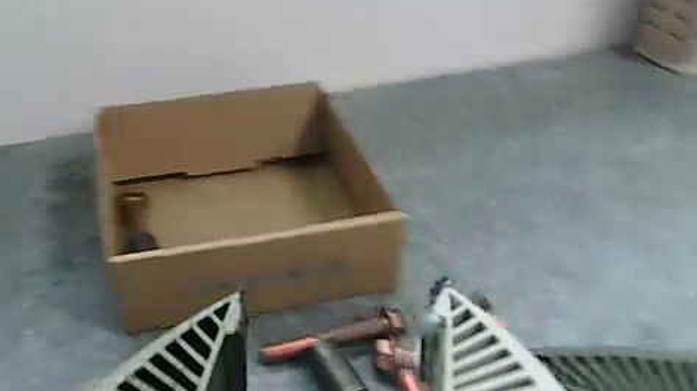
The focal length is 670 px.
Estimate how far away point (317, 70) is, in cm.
54.9
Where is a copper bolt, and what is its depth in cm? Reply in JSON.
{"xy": [386, 323], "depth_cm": 33.8}
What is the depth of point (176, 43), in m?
0.496
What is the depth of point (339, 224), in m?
0.340
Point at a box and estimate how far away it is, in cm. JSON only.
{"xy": [268, 202], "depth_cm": 43.6}
